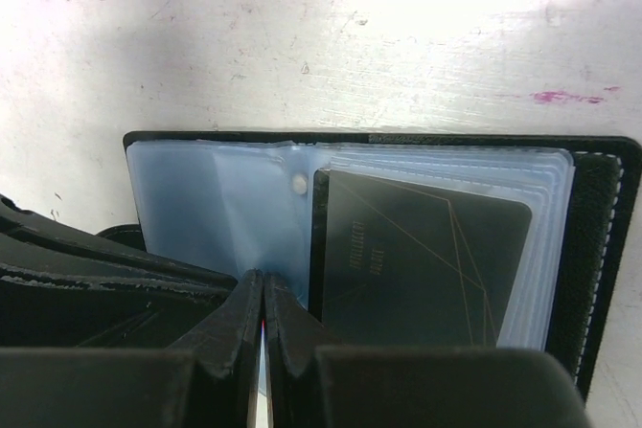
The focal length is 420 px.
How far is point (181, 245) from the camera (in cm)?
16.5
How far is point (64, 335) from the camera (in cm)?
11.6
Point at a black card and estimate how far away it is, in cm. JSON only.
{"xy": [416, 252], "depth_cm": 11.3}
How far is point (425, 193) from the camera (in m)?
0.107
